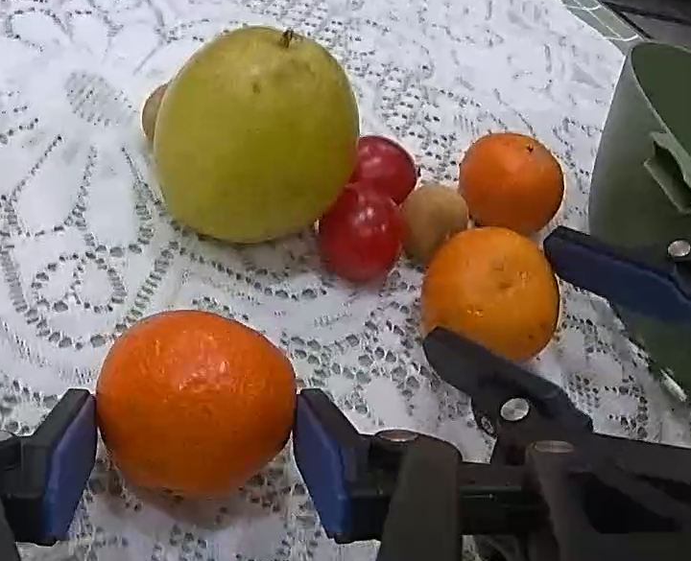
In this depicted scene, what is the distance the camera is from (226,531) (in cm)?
16.6

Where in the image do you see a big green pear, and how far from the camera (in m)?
(257,134), 0.193 m

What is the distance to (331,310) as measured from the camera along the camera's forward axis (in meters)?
0.23

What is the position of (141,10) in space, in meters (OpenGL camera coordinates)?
(-0.097, 0.133, -0.323)

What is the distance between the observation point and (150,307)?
20.4 centimetres

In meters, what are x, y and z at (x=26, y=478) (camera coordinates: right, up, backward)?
(-0.050, -0.033, -0.104)

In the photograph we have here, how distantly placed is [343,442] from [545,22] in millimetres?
479

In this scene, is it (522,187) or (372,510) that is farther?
(522,187)

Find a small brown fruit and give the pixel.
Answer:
(437, 222)

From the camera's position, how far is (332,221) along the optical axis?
0.23 m

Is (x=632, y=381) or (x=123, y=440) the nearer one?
(x=123, y=440)

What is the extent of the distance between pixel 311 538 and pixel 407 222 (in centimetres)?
12.1

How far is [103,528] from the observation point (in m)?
0.15

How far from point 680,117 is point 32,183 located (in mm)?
304

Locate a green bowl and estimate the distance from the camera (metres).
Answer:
[670,134], 0.217 metres

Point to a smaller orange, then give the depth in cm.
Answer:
[512, 184], 27.1 cm

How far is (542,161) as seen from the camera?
0.28 metres

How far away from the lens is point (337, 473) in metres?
0.12

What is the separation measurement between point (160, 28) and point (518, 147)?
17.5 centimetres

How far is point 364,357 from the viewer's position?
222 mm
